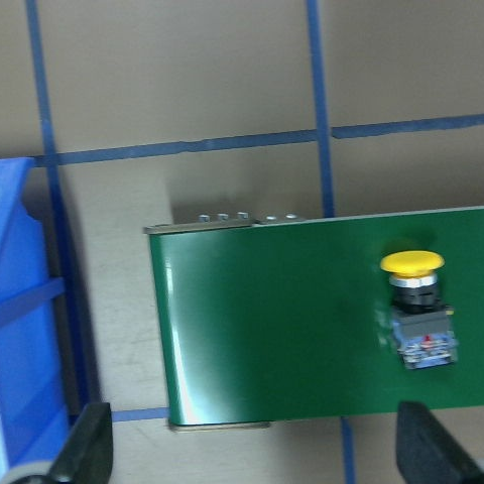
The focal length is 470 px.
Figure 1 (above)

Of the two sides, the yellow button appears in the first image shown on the right.
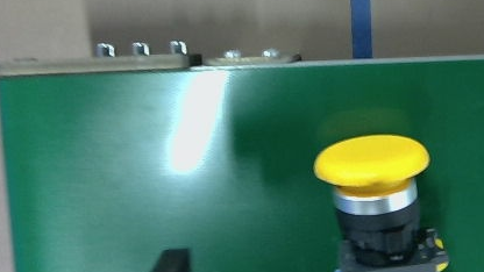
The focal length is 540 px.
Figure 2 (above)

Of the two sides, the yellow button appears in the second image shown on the right.
